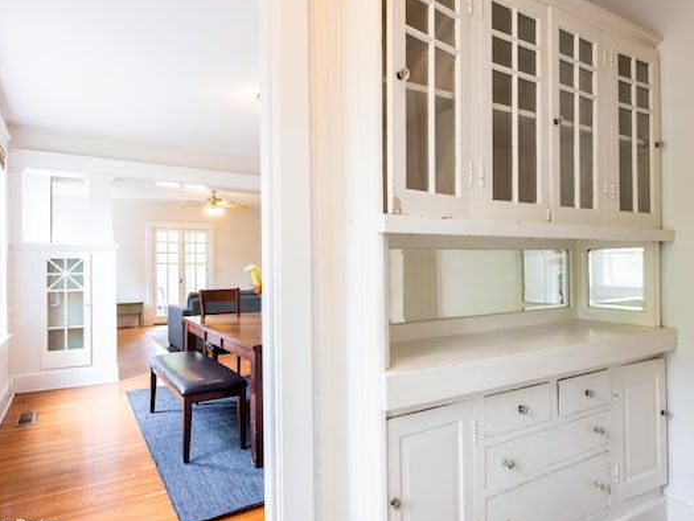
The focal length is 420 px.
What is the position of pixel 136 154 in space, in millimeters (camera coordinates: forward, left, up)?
(4387, 2211, 1116)

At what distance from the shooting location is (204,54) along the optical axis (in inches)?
105

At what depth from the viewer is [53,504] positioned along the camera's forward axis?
2.01 meters

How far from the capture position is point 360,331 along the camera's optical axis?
1.18 m

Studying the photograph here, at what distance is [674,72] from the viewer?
1.85m

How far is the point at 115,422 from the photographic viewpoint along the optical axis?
3100 millimetres

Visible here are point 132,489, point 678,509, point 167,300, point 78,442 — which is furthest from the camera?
point 167,300

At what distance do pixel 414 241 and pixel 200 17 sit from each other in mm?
1726

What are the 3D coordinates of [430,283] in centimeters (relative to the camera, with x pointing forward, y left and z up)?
(171, -34, -9)

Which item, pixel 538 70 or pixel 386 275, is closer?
pixel 386 275

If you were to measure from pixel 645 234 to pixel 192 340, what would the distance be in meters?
3.46

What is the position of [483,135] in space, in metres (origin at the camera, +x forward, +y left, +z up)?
(1.34, -0.43, 0.39)

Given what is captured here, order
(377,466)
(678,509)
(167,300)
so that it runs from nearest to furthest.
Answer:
(377,466) < (678,509) < (167,300)

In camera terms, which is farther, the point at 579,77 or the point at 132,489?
the point at 132,489

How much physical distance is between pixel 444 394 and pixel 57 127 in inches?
170

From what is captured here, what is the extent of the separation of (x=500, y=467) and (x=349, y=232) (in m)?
0.90

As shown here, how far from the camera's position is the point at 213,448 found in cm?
264

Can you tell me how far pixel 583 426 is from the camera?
1.58 metres

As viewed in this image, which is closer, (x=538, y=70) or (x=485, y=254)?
(x=538, y=70)

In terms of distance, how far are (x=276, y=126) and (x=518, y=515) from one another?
4.78 feet

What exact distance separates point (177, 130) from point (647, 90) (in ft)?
12.1

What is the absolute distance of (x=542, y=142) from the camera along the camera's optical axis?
1520 millimetres

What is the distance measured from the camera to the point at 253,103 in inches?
138
